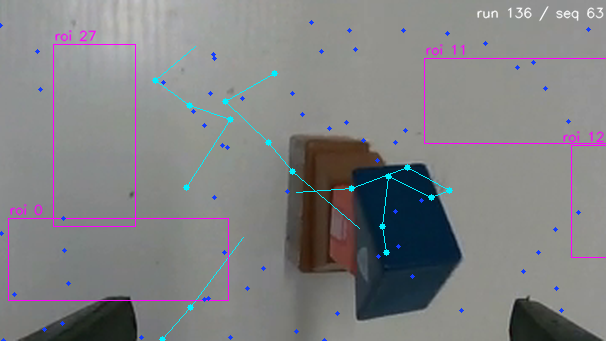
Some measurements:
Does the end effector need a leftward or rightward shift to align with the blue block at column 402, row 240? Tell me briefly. Going by the photo, right.
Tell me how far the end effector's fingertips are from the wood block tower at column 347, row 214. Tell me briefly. roughly 10.3 cm
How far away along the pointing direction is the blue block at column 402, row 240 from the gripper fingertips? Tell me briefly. The blue block at column 402, row 240: 6.0 cm.
